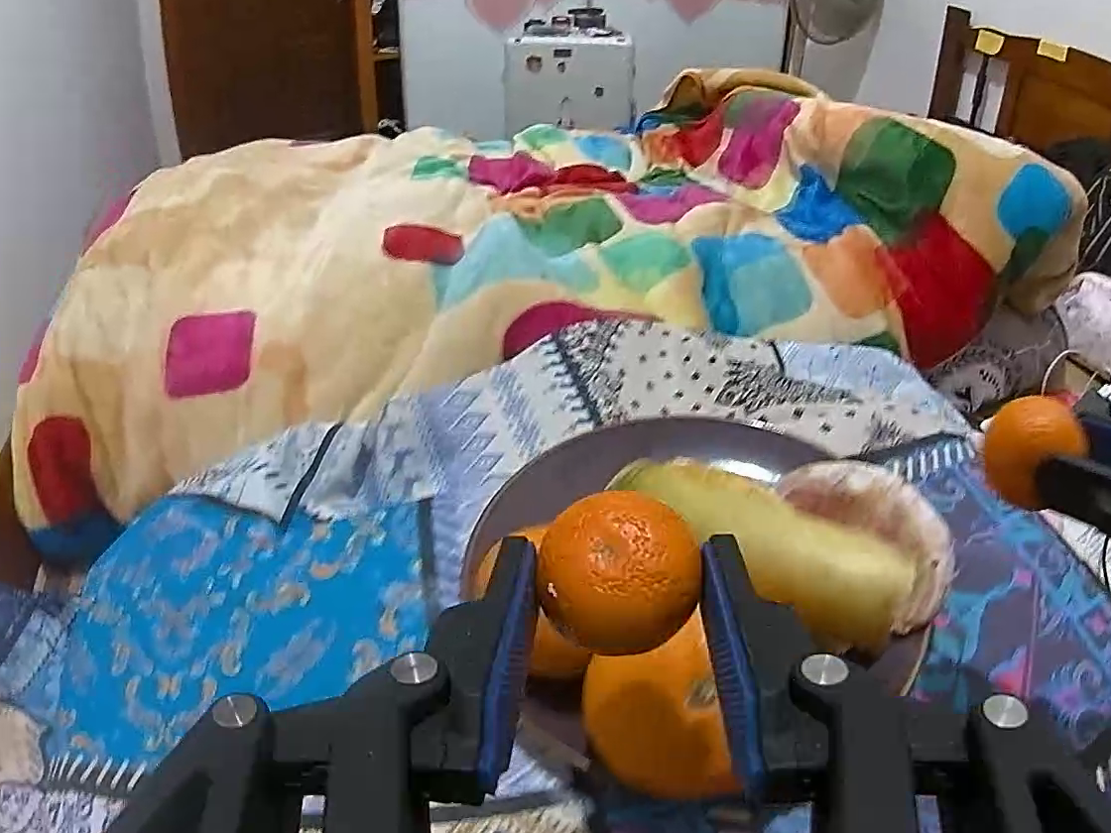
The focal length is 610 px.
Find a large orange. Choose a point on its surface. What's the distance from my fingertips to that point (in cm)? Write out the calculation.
Where the fingertips would meet: at (621, 558), depth: about 13.1 cm
Large orange: at (617, 558), depth: about 10.9 cm
Forward = object depth - fingertip depth = 10.9 - 13.1 = -2.2 cm
Right of the fingertips: about -0.1 cm
Down from the fingertips: about -0.6 cm
Distance = sqrt(forward^2 + right^2 + down^2) = sqrt((-2.2)^2 + (-0.1)^2 + (-0.6)^2) = 2.3 cm
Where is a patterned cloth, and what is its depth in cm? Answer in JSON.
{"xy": [270, 286], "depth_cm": 48.7}
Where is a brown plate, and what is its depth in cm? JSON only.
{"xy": [583, 464], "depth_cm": 29.8}
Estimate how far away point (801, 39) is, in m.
1.711
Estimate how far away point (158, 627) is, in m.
0.211
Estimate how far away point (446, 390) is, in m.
0.422
